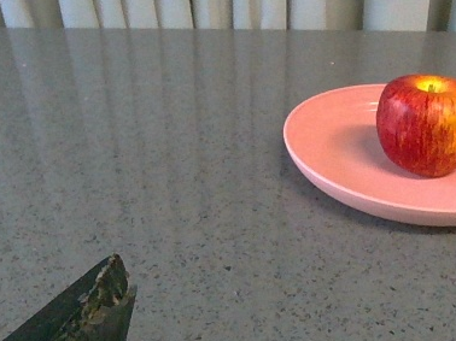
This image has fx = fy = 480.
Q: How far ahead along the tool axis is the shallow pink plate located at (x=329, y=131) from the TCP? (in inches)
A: Looks like 11.0 inches.
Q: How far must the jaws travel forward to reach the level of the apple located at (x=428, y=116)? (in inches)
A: 8.1 inches in the pointing direction.
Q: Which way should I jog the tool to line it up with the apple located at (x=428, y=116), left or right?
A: Hmm, right.
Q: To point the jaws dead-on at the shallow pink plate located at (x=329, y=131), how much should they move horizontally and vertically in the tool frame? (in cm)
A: Move 3.5 centimetres to the right and 10.9 centimetres down.
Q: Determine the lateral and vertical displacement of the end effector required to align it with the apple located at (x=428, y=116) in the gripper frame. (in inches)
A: To line the gripper up with the apple located at (x=428, y=116) in its own frame, it should move 3.5 inches to the right and 2.4 inches down.
